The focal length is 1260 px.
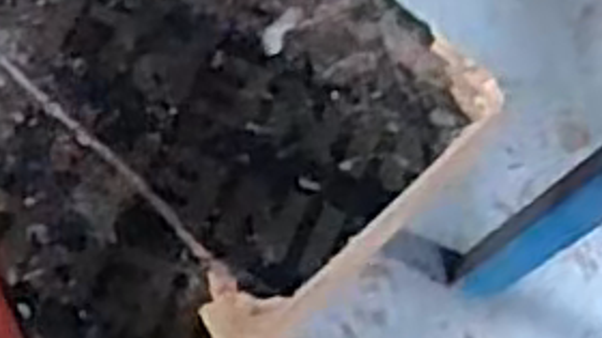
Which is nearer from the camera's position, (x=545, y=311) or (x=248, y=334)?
(x=248, y=334)

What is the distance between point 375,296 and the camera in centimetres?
121.0

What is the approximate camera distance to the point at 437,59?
1.691ft

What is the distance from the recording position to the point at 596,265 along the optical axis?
1.212 metres

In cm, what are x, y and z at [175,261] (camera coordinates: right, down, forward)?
(-4.6, 3.4, 46.2)

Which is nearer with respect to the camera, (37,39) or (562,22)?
(37,39)

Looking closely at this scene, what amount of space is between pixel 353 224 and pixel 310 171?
0.027 meters

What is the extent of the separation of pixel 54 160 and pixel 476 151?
864 mm

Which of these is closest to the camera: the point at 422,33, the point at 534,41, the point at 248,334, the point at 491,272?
the point at 248,334

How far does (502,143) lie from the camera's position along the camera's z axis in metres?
1.307

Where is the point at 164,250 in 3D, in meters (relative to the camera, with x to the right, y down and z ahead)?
(-0.050, 0.030, 0.465)

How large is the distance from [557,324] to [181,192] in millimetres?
788

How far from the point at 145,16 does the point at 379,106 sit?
0.333 ft

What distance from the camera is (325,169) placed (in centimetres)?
48.8

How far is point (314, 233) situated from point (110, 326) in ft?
0.273

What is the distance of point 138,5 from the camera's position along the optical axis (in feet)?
1.676

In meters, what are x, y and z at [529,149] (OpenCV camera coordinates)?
(0.232, -0.020, 1.295)

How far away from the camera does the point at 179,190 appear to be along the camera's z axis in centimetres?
47.5

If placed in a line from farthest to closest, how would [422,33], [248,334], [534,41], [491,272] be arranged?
[534,41] → [491,272] → [422,33] → [248,334]

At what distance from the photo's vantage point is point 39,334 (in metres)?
0.443

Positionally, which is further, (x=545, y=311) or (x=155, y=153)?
(x=545, y=311)

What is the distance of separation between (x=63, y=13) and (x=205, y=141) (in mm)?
80

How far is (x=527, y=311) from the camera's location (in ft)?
3.978
